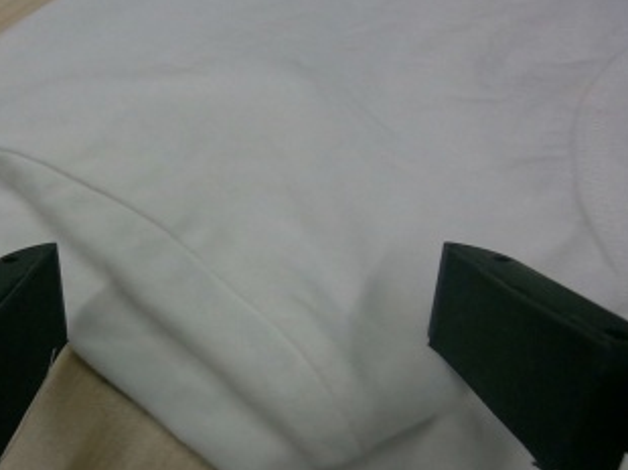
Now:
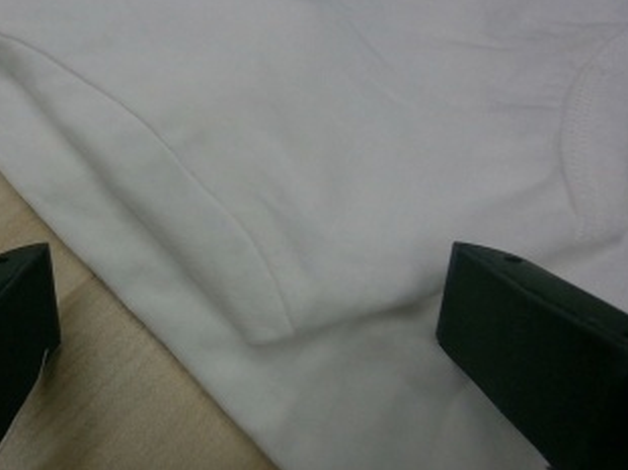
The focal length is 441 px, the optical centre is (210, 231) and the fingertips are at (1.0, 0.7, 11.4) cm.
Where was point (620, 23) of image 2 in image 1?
[602, 59]
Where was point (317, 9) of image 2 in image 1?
[314, 83]
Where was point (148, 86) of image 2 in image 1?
[159, 185]
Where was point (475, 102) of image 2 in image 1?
[484, 160]
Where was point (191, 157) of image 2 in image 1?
[216, 259]
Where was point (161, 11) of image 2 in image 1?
[157, 103]
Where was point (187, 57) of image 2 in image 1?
[193, 150]
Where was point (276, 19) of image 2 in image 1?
[274, 97]
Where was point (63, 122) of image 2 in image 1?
[77, 237]
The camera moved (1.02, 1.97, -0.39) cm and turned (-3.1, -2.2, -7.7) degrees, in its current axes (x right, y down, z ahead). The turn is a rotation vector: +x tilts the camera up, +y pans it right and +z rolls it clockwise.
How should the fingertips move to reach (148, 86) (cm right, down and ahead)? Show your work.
In image 1: (159, 185)
Lens distortion: small
With the camera's turn undone = (159, 185) rotated by (3.1, 2.2, 7.7) degrees = (184, 156)
Parallax in y = 156 - 86 = 70 px
Pixels from centre = 156 - 231 = -75 px
Depth = (focal length * move down - pixels from centre * move ahead) / parallax = (441 * 1.97 - (-75) * (-0.39)) / 70 = (868.77 - 29.25) / 70 = 839.52 / 70 = 12.0 cm
Right of the camera = (x - centre x) * depth / focal length = (148 - 210) * 12.0 / 441 = -1.7 cm
Down from the camera = (y - centre y) * depth / focal length = (86 - 231) * 12.0 / 441 = -3.9 cm
Offset = (right, down, depth) - fingertips = (-1.7, -3.9, 12.0) - (1.0, 0.7, 11.4) = (-2.7, -4.6, 0.6) cm
Between the fingers? no
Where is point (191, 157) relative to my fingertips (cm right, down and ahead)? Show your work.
In image 1: (216, 259)
Lens distortion: small
With the camera's turn undone = (216, 259) rotated by (3.1, 2.2, 7.7) degrees = (231, 237)
Parallax in y = 237 - 157 = 80 px
Pixels from centre = 237 - 231 = 6 px
Depth = (focal length * move down - pixels from centre * move ahead) / parallax = (441 * 1.97 - 6 * (-0.39)) / 80 = (868.77 - (-2.34)) / 80 = 871.11 / 80 = 10.9 cm
Right of the camera = (x - centre x) * depth / focal length = (191 - 210) * 10.9 / 441 = -0.5 cm
Down from the camera = (y - centre y) * depth / focal length = (157 - 231) * 10.9 / 441 = -1.8 cm
Offset = (right, down, depth) - fingertips = (-0.5, -1.8, 10.9) - (1.0, 0.7, 11.4) = (-1.5, -2.5, -0.5) cm
Between the fingers? no
